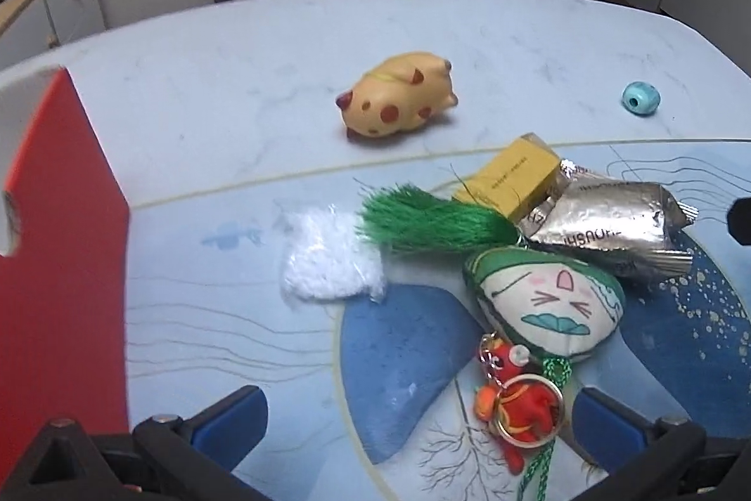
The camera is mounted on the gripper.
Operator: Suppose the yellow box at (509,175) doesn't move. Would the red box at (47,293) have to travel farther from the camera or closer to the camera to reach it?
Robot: farther
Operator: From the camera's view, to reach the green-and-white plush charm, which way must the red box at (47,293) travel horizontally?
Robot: right
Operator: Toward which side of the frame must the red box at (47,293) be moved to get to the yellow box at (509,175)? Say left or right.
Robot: right
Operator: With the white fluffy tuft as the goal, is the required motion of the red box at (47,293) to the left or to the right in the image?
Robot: right
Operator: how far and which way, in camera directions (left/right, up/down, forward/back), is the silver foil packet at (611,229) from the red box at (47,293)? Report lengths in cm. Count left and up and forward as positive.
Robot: -23.2, +3.0, +9.1
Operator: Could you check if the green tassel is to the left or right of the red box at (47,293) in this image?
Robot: right
